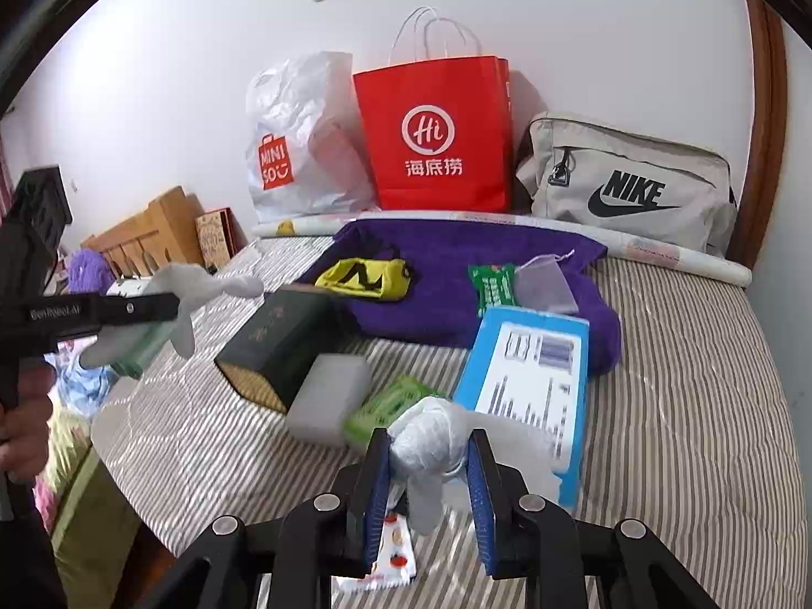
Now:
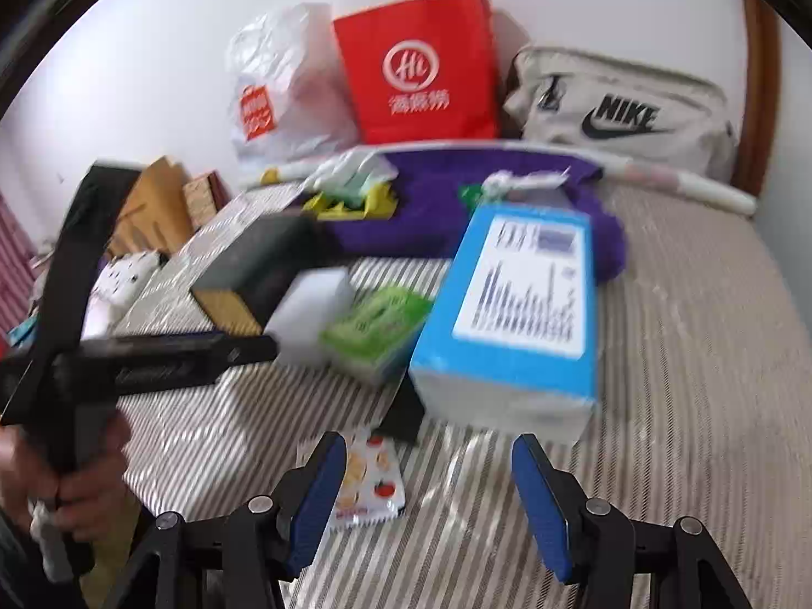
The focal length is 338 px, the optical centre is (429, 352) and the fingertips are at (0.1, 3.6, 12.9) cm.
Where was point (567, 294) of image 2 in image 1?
[561, 412]
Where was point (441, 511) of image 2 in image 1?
[444, 579]
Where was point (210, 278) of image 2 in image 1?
[235, 352]
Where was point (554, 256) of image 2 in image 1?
[553, 369]
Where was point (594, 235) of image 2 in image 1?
[591, 337]
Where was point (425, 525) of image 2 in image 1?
[431, 590]
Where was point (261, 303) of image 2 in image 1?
[284, 383]
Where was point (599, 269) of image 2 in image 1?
[593, 368]
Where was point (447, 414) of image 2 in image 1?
[452, 499]
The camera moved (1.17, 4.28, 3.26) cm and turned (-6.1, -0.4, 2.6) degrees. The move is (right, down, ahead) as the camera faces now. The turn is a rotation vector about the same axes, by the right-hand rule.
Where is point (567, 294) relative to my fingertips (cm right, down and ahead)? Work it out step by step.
In image 1: (561, 412)
Lens distortion: too large to triangulate
Estimated depth ≈ 17.0 cm
Right of the camera ≈ 7.5 cm
Down from the camera ≈ -3.1 cm
Offset = (right, down, depth) - fingertips = (7.5, -3.1, 17.0) - (0.1, 3.6, 12.9) = (7.4, -6.7, 4.1) cm
Between the fingers? no
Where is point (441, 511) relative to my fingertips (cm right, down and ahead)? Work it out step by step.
In image 1: (444, 579)
Lens distortion: too large to triangulate
Estimated depth ≈ 17.0 cm
Right of the camera ≈ 0.6 cm
Down from the camera ≈ 8.7 cm
Offset = (right, down, depth) - fingertips = (0.6, 8.7, 17.0) - (0.1, 3.6, 12.9) = (0.5, 5.1, 4.1) cm
Between the fingers? no
